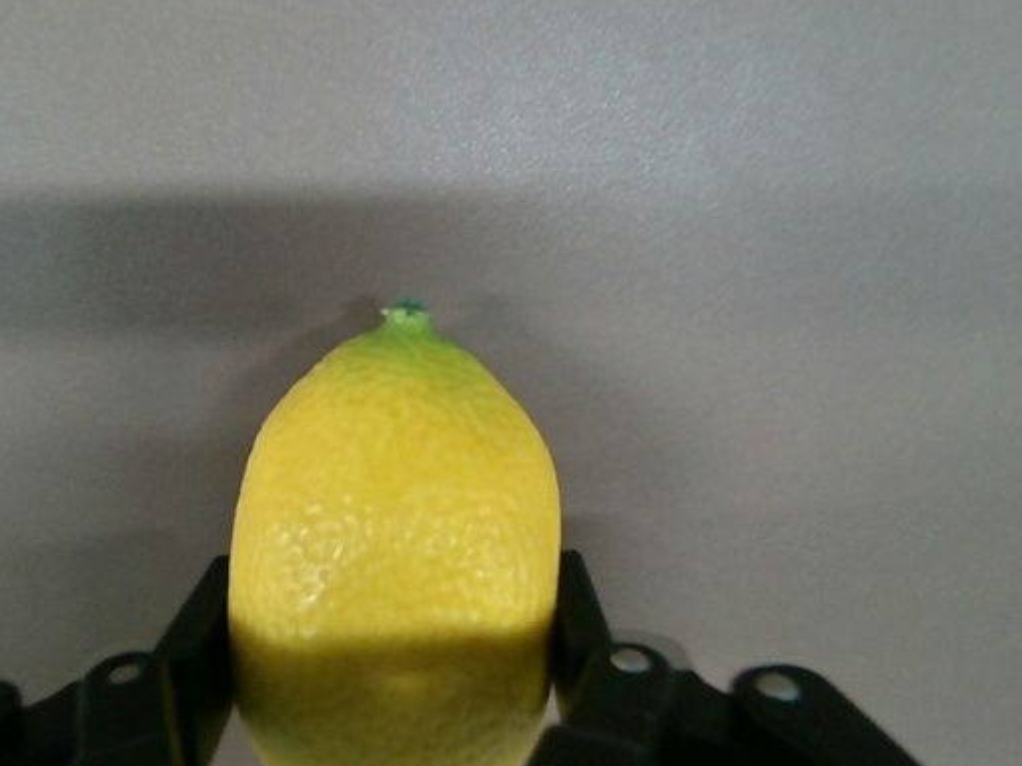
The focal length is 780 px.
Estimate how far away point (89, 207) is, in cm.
15.3
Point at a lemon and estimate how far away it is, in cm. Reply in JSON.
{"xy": [397, 530], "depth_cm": 11.6}
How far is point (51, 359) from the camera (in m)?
0.158
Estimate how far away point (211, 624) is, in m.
0.129
